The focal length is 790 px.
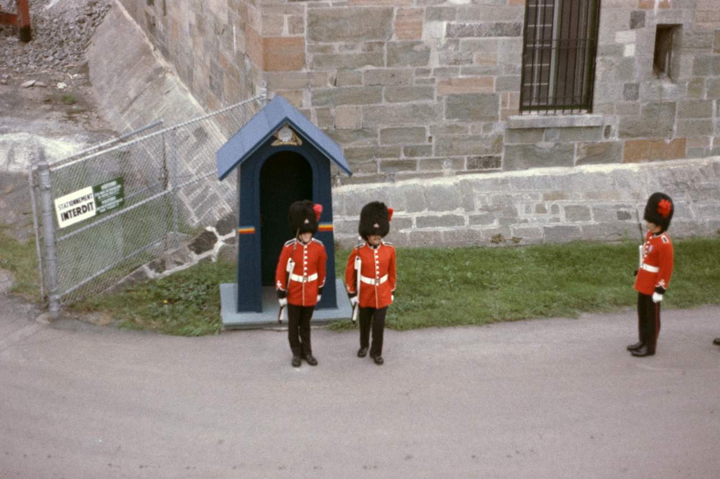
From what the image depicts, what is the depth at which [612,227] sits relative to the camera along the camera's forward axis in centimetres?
1052

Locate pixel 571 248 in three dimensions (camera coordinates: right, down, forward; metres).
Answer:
(2.69, 0.11, 10.04)

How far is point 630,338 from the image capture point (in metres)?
7.84

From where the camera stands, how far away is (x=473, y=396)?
664 centimetres

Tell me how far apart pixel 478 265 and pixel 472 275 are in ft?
1.26

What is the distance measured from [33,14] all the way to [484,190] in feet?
54.6

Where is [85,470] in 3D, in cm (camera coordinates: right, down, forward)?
(-193, 162, 553)

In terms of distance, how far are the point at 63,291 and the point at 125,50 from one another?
11041 mm

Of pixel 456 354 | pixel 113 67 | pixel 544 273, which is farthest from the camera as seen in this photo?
pixel 113 67

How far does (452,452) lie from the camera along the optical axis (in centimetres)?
582

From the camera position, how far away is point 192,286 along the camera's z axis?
877 cm

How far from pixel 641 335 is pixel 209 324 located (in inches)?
166

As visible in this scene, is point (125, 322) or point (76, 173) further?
point (76, 173)

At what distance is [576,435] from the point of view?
6.06 m

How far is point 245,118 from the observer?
1034 cm

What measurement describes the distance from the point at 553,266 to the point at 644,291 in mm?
2247

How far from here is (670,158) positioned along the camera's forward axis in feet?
36.3

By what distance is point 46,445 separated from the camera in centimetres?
582

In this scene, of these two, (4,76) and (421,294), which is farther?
(4,76)

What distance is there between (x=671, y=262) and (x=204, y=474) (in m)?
4.49

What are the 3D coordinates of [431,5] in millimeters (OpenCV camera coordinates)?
(882, -2901, 9758)

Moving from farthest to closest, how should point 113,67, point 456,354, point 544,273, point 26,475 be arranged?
1. point 113,67
2. point 544,273
3. point 456,354
4. point 26,475

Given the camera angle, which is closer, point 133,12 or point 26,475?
point 26,475
